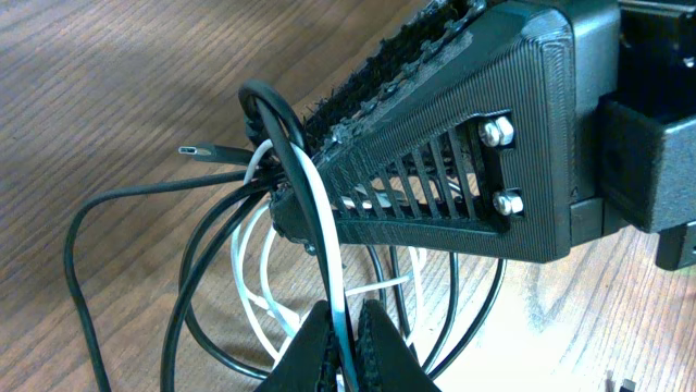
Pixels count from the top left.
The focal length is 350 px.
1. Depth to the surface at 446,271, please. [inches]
In camera coordinates, the surface at 446,271 has a depth of 10.6 in.
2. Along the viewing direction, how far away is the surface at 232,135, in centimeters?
Seen from the camera, the surface at 232,135 lies at a depth of 25.6 cm.
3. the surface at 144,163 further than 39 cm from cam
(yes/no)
No
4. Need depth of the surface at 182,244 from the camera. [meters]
The estimated depth of the surface at 182,244 from the camera is 0.232 m.
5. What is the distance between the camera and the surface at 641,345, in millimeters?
Looking through the camera, the surface at 641,345 is about 290 mm away.
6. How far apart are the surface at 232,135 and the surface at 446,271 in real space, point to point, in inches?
The vector from the surface at 232,135 to the surface at 446,271 has a length of 7.4 in.
